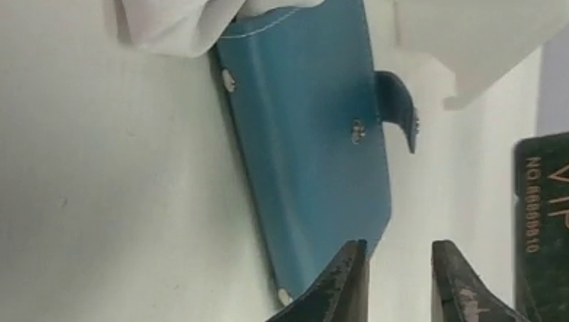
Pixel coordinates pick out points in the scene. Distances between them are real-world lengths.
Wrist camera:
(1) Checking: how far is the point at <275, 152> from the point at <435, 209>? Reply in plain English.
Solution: Around 19.8 cm, point to point.
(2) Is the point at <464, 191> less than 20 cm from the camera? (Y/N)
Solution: N
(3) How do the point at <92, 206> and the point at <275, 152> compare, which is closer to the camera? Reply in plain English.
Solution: Going with the point at <92, 206>.
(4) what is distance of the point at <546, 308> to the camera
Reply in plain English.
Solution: 14.6 cm from the camera.
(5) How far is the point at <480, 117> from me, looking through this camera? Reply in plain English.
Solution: Its depth is about 42.9 cm.
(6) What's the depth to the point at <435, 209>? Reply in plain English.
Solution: That's 35.4 cm.
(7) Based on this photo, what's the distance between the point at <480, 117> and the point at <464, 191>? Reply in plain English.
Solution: 5.9 cm
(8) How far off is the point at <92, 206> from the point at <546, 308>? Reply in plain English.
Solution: Around 10.8 cm.
